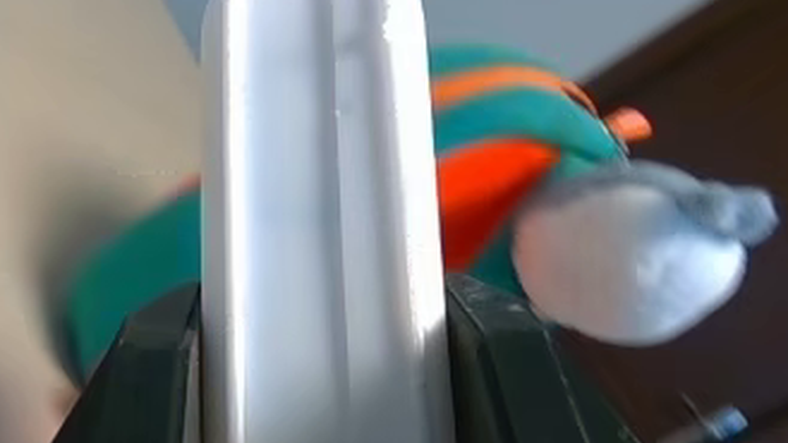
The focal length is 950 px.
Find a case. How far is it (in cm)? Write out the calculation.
Pixel: (326, 372)
Edge pixels: (203, 319), (445, 307)
Apparent size = √((445 − 203)² + (319 − 307)²) = 242 px
Actual size ≈ 2.8 cm
Depth = focal length × actual size / apparent size = 950 × 2.8 / 242 = 11.0 cm
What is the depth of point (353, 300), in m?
0.11
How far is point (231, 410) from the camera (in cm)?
10.8
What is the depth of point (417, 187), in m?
0.12
